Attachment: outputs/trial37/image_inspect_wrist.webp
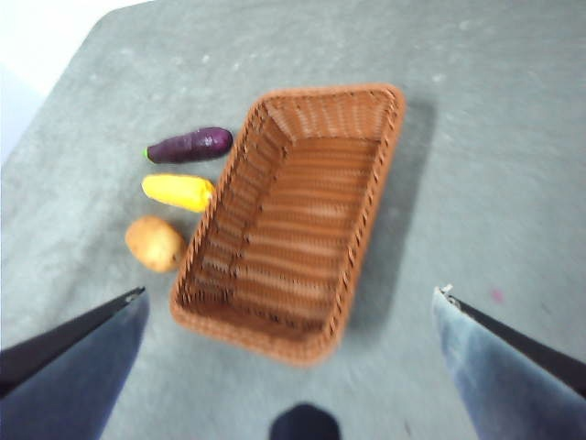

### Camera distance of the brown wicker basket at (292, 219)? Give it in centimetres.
47.6cm.

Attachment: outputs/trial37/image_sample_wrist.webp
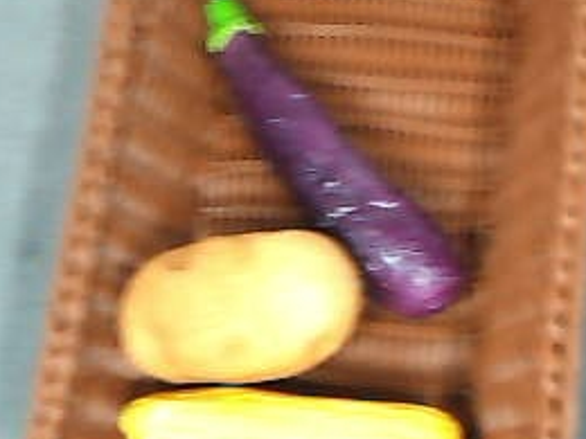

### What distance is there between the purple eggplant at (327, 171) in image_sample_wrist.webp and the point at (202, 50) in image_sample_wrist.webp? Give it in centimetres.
9.2cm.

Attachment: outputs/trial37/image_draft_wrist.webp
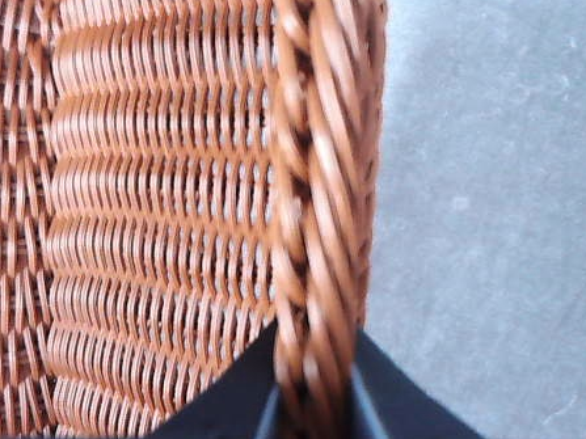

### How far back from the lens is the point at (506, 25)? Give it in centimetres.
40.3cm.

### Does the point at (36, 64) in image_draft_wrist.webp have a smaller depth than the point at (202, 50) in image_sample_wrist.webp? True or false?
True.

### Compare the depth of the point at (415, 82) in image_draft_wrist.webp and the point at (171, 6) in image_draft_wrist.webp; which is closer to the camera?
The point at (171, 6) in image_draft_wrist.webp.

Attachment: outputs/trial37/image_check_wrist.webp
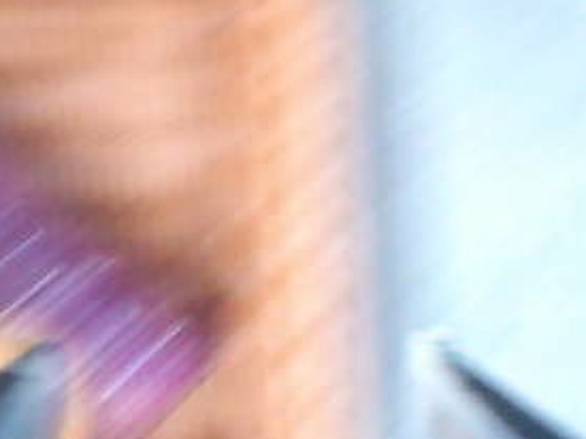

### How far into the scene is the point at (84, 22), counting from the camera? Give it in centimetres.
30.1cm.

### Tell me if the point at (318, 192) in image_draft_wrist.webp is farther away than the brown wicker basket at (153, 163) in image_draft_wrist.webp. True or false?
False.

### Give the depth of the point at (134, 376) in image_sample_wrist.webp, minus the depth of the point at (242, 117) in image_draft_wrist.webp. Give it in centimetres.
22.4cm.

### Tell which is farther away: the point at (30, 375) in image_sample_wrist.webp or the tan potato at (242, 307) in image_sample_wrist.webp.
The point at (30, 375) in image_sample_wrist.webp.

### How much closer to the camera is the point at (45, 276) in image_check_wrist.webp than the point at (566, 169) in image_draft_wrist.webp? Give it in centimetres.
10.1cm.

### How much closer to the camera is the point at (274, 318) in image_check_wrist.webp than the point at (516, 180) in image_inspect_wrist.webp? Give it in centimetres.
9.3cm.

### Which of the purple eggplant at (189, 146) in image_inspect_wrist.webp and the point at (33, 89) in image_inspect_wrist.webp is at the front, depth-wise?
The purple eggplant at (189, 146) in image_inspect_wrist.webp.

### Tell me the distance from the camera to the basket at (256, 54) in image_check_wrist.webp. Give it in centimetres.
29.9cm.

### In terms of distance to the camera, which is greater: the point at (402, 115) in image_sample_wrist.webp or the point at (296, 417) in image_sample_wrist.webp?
The point at (402, 115) in image_sample_wrist.webp.

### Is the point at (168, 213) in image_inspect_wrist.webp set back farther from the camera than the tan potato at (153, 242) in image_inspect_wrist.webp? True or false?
True.

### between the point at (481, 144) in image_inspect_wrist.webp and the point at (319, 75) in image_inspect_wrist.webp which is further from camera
The point at (319, 75) in image_inspect_wrist.webp.

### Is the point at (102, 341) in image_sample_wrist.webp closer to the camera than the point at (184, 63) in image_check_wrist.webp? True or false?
False.

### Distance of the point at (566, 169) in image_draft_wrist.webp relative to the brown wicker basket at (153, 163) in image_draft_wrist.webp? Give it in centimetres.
26.5cm.

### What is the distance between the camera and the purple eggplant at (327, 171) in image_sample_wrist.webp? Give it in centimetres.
39.8cm.

